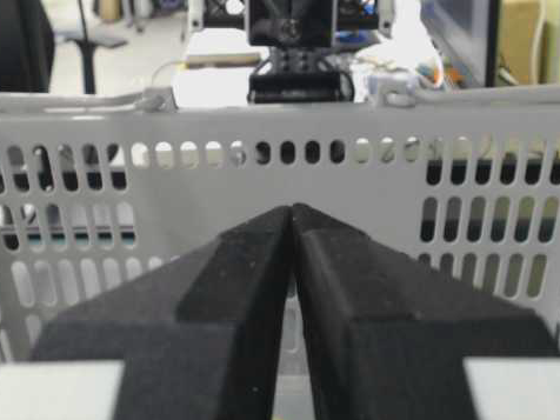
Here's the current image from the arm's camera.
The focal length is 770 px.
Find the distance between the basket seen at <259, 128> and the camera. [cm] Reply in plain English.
Close to 38.8 centimetres.
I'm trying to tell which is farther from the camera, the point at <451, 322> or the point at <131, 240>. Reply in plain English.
The point at <131, 240> is farther.
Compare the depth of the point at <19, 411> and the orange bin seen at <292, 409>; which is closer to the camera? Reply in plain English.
I can't answer that: there isn't an orange bin in the photo.
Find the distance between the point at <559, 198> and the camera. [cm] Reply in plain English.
The camera is 40.0 centimetres from the point at <559, 198>.
